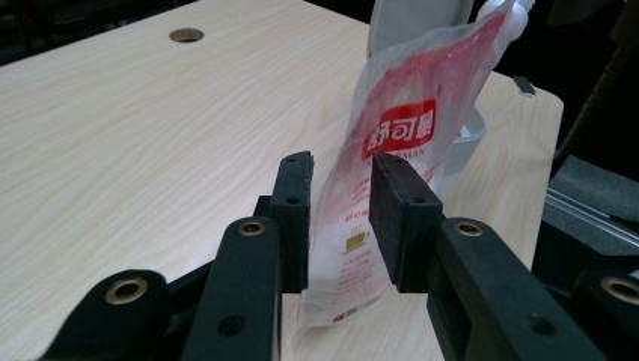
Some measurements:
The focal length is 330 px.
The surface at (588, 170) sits 138.0 cm from the camera.
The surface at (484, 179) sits 34.8 cm from the camera.
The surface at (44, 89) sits 36.7 cm from the camera.
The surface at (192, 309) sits 6.8 cm from the camera.
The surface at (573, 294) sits 6.3 cm from the camera.
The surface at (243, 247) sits 6.9 cm from the camera.
